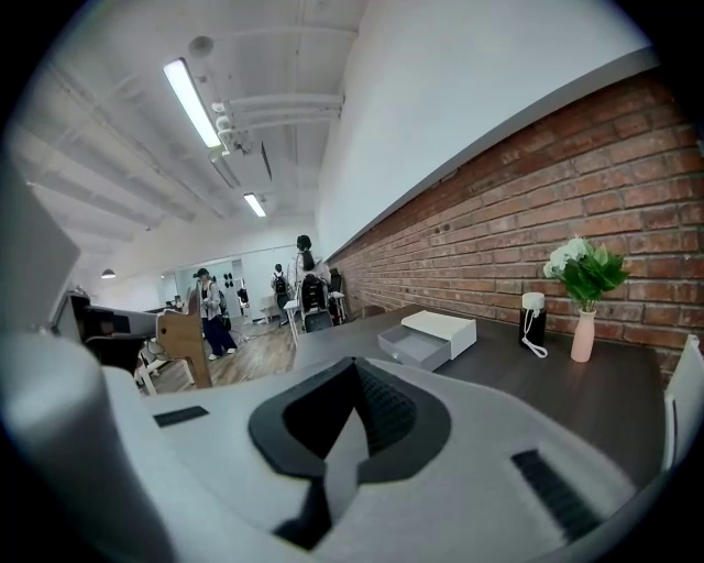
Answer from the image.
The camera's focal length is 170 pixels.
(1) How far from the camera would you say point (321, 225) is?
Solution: 374.0 cm.
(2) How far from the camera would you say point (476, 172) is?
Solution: 51.6 cm.
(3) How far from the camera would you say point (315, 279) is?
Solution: 167.1 cm.
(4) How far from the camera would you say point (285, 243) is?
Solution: 448.2 cm.
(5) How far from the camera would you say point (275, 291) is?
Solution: 382.3 cm.
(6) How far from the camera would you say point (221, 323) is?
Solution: 240.2 cm.
